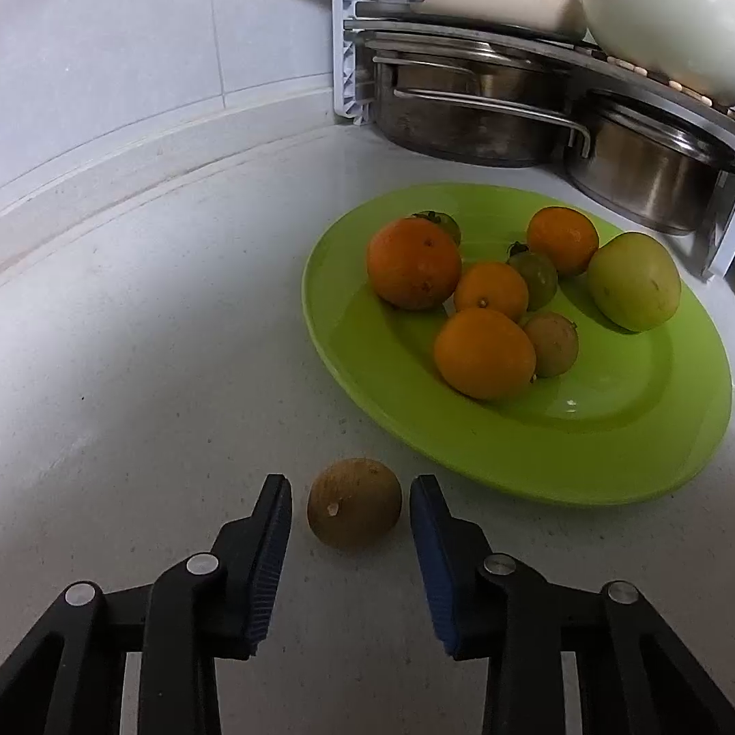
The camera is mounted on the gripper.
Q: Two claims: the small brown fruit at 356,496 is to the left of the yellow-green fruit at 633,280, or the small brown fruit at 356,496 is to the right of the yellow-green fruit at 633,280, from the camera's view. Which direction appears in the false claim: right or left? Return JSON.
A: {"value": "right"}
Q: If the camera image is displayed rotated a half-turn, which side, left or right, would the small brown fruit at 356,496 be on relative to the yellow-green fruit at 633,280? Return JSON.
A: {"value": "right"}
